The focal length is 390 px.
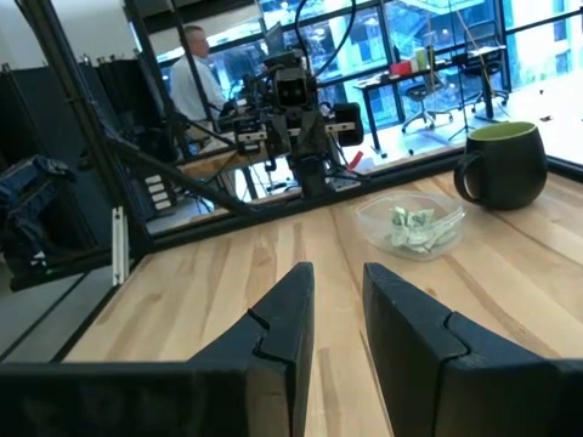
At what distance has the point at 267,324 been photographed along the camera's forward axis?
70 millimetres

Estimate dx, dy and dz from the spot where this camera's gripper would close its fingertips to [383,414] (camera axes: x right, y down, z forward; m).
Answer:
(0.052, 0.127, 0.179)

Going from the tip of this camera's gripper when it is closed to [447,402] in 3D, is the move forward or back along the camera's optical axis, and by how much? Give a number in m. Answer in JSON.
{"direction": "back", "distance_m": 0.049}

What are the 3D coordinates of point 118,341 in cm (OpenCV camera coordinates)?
(-21.6, 15.4, 50.4)

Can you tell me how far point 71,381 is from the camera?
3.7cm

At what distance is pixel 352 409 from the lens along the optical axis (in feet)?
0.987

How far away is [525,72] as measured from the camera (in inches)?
169.63

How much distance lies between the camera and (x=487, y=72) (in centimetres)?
432.1

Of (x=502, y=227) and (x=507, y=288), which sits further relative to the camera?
(x=502, y=227)

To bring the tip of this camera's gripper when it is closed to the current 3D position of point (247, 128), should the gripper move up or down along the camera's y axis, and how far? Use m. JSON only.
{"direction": "up", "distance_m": 0.152}

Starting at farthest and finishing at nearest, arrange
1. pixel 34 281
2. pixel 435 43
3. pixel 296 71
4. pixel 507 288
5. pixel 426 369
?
pixel 435 43 > pixel 34 281 > pixel 296 71 > pixel 507 288 > pixel 426 369

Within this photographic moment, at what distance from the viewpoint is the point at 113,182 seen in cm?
74.1

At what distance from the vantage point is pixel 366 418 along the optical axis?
0.952 ft

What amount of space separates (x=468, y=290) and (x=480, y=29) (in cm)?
479.3

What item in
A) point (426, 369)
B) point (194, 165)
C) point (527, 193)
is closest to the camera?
point (426, 369)

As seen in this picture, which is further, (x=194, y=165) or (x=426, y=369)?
(x=194, y=165)

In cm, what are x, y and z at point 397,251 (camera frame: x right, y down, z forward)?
(13.6, 4.2, 49.8)

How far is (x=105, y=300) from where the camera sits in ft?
2.094

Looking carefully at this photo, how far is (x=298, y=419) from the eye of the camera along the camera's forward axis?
0.242 ft

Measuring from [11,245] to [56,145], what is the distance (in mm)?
2985

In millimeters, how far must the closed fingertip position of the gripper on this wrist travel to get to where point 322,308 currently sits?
342

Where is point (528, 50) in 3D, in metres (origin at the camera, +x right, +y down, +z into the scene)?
(2.658, -1.883, 4.251)

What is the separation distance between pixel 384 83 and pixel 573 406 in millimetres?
4648

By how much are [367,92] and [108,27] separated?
2784 mm

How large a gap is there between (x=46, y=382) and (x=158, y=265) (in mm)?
720

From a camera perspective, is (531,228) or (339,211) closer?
(531,228)

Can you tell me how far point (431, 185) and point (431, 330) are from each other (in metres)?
0.681
